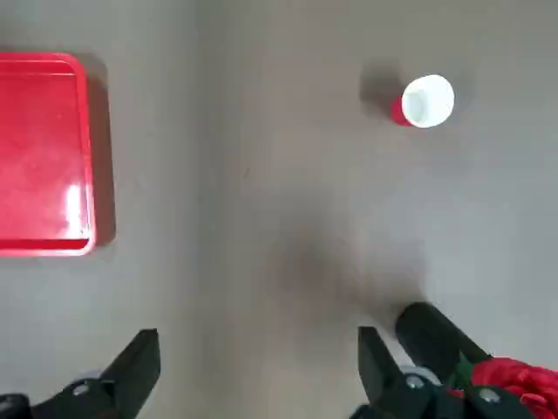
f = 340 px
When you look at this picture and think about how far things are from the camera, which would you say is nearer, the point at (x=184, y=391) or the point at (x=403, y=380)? Looks like the point at (x=403, y=380).
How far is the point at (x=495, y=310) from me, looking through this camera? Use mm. It's 626 millimetres away.
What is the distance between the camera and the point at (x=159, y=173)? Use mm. Roughly 589 millimetres from the viewpoint.
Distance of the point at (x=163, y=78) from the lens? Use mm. The depth is 567 millimetres.
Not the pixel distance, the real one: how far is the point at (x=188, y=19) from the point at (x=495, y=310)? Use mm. About 752 millimetres apart.
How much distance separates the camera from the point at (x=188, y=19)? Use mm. It's 555 millimetres away.
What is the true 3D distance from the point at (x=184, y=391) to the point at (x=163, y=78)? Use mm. Around 577 millimetres.
